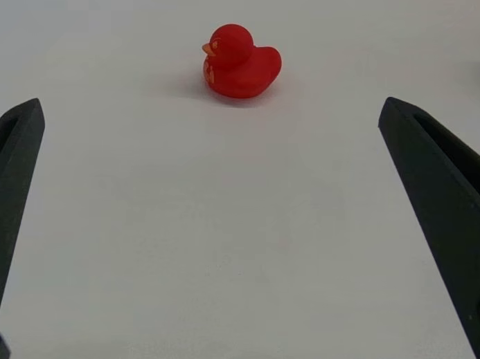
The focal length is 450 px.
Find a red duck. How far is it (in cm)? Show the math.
Location: (240, 68)
Edges: (206, 43), (268, 86)
Apparent span = √((268 - 206)² + (86 - 43)²) = 75 px
Real span ≈ 4.7 cm
Distance = focal length · real span / apparent span = 450 · 4.7 / 75 = 28.2 cm
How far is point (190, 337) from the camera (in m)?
0.173
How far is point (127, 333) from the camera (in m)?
0.173
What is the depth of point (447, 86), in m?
0.316
